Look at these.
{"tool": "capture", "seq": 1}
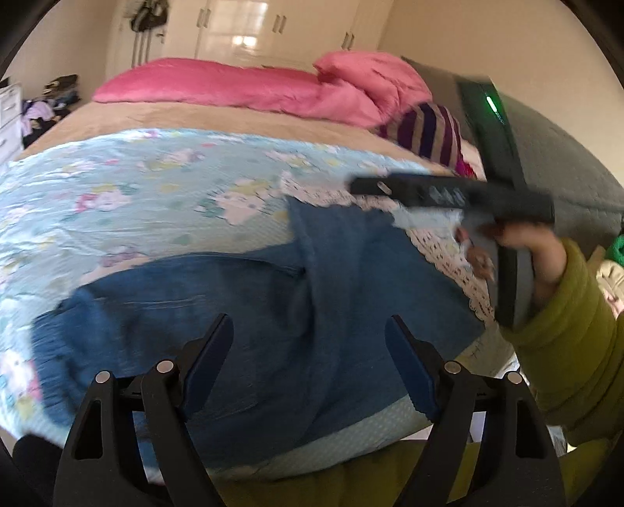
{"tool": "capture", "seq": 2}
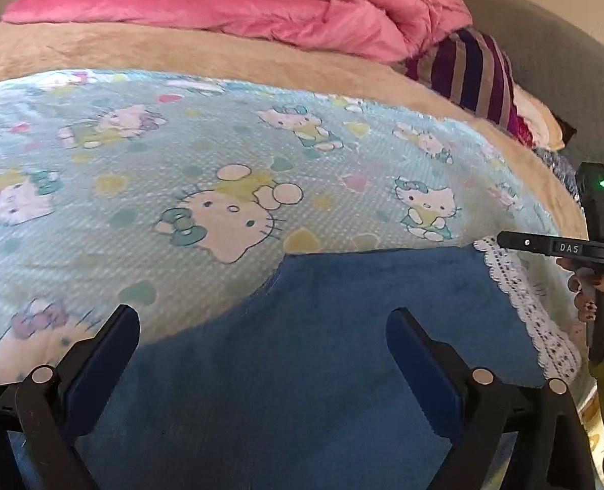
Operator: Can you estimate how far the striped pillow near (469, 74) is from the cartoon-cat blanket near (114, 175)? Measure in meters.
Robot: about 0.98 m
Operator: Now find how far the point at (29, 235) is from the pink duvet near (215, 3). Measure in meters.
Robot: about 0.74 m
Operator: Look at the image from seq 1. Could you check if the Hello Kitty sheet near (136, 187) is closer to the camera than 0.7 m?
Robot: yes
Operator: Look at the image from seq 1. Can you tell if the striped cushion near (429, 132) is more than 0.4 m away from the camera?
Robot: yes
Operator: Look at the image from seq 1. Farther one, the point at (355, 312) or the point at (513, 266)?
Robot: the point at (355, 312)
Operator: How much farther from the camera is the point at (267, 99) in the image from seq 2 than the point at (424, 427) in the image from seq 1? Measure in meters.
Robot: 0.25 m
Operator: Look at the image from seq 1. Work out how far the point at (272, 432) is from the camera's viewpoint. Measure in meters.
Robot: about 0.14 m
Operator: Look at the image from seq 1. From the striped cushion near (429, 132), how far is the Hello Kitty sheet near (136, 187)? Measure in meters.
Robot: about 1.04 m
